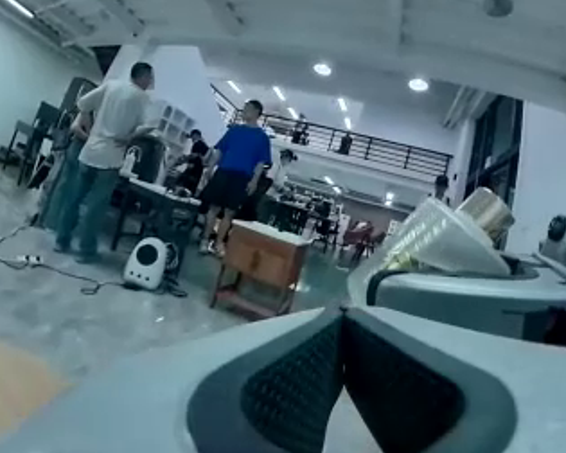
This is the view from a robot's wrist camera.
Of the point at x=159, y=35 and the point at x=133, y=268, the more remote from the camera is the point at x=159, y=35.
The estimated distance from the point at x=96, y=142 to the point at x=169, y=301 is 140 centimetres.
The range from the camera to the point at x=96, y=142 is 203 centimetres.
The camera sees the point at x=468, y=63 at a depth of 185 centimetres.
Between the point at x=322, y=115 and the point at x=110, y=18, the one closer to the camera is the point at x=110, y=18.
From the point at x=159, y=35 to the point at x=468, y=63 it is 395 centimetres.
